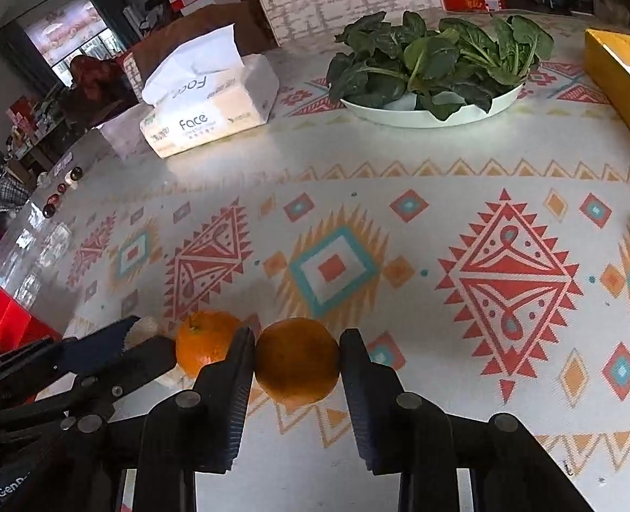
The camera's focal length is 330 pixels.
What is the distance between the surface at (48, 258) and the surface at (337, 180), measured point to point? 395 millimeters
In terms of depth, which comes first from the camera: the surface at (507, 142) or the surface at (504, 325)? the surface at (504, 325)
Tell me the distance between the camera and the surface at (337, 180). 213 millimeters
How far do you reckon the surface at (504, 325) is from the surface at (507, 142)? 128 millimeters
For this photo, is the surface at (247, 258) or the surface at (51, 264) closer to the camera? the surface at (247, 258)
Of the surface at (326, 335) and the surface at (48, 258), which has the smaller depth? the surface at (326, 335)
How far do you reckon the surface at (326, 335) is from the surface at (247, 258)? 98 millimeters
